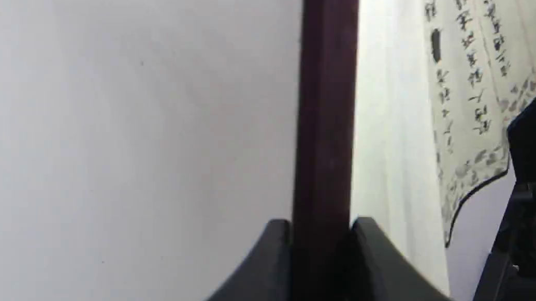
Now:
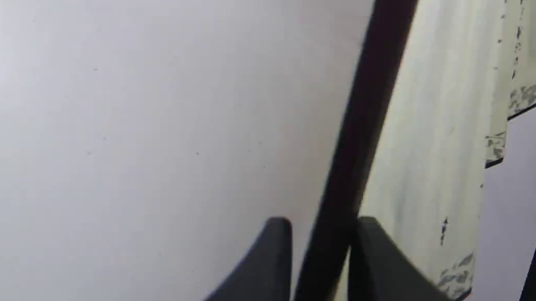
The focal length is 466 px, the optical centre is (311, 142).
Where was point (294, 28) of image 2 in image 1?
[223, 141]
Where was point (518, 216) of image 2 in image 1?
out of view
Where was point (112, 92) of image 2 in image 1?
[8, 210]
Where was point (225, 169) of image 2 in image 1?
[126, 291]
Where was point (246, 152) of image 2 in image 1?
[153, 271]
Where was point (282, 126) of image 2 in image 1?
[197, 242]
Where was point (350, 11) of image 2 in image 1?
[282, 125]
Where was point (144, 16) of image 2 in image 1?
[59, 130]
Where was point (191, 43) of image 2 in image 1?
[107, 156]
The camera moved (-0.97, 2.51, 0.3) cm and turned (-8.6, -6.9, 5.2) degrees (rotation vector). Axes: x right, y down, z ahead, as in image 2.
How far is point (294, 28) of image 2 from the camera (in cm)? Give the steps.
Match in image 1: (223, 141)
Lens distortion: small
Corrected for the turn = (223, 141) rotated by (8.6, 6.9, -5.2) degrees = (277, 77)
Disparity in y = 77 − 28 = 49 px
Pixels from centre = 77 − 142 = -65 px
Depth = (focal length × move down − pixels from centre × move ahead) ÷ disparity = (466 × 2.51 − (-65) × 0.3) ÷ 49 = (1169.66 − (-19.5)) ÷ 49 = 1189.16 ÷ 49 = 24.3 cm
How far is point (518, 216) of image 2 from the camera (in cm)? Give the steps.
Match in image 1: out of view, so can't triangulate
Depth by eye ≈ 47.1 cm
